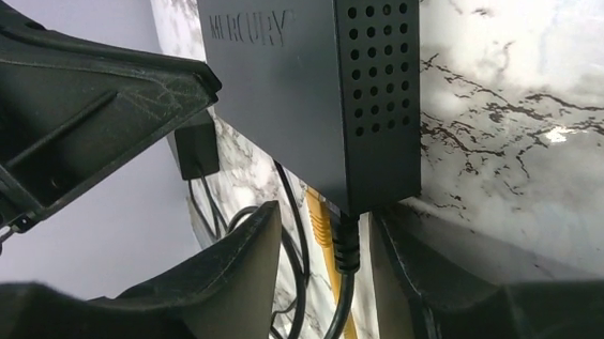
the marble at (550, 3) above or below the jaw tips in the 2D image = Above.
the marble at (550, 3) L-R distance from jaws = 4.5cm right.
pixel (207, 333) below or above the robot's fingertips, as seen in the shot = Below.
